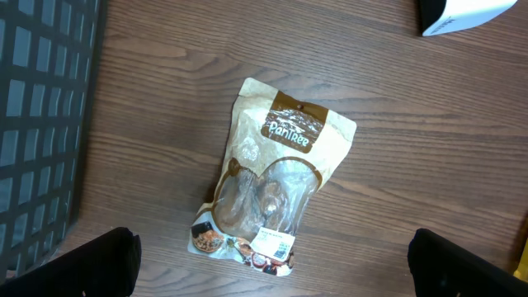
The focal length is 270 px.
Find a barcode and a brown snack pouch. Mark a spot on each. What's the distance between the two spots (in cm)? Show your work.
Barcode: at (283, 247), depth ≈ 33.1 cm
Brown snack pouch: at (290, 136), depth ≈ 33.3 cm
Difference in the image plane ≈ 13.8 cm
Depth difference = 33.3 - 33.1 = 0.2 cm
Total distance = √(difference in the image plane² + depth difference²) = √(13.8² + 0.2²) = 13.8 cm
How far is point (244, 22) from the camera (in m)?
0.334
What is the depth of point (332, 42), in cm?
34.4
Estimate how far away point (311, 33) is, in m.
0.341
